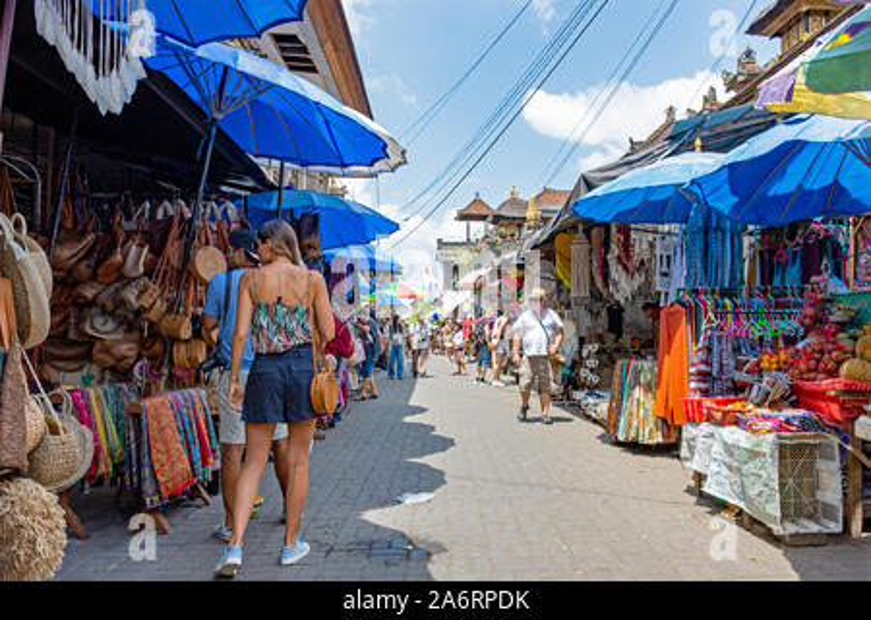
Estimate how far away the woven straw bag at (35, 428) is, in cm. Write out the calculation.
Endpoints: (29, 396), (30, 452)
Real size ~ 20.5 cm
Size in pixels = sqrt((30 - 29)**2 + (452 - 396)**2) = 56 px
Focal length ~ 610 px
Distance = focal length * real size / size in pixels = 610 * 20.5 / 56 = 223.3 cm
